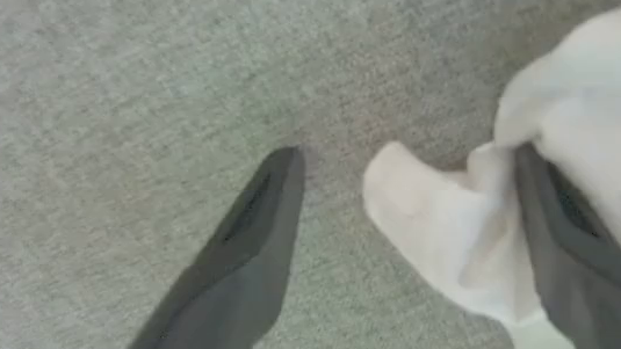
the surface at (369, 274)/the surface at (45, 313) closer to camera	the surface at (369, 274)
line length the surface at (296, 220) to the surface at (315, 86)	2.2 cm
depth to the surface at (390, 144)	9.0 cm
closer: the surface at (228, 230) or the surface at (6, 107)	the surface at (228, 230)
